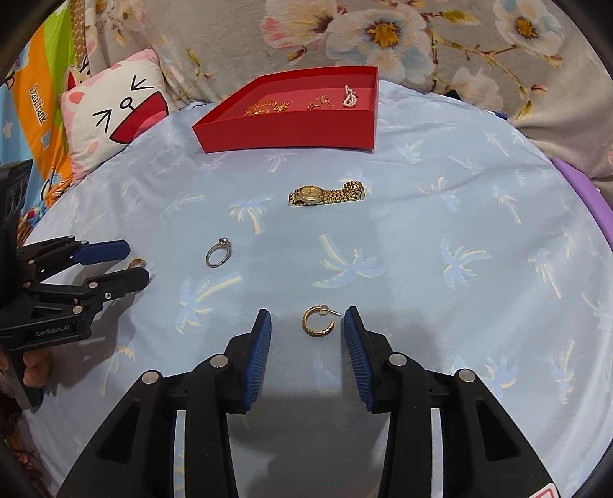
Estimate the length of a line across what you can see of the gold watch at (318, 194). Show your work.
True span ≈ 6.5 cm
Opposite edges: (288, 198), (364, 190)
Span in the image = √((364 - 288)² + (198 - 190)²) = 76 px
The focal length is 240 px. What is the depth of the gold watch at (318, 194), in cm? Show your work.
Distance = focal length × true span / span in the image = 240 × 6.5 / 76 = 20.5 cm
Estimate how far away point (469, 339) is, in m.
0.11
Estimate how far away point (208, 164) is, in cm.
27.5
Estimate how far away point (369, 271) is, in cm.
14.9
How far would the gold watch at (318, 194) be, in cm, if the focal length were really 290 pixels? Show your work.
Distance = focal length × true span / span in the image = 290 × 6.5 / 76 = 24.8 cm
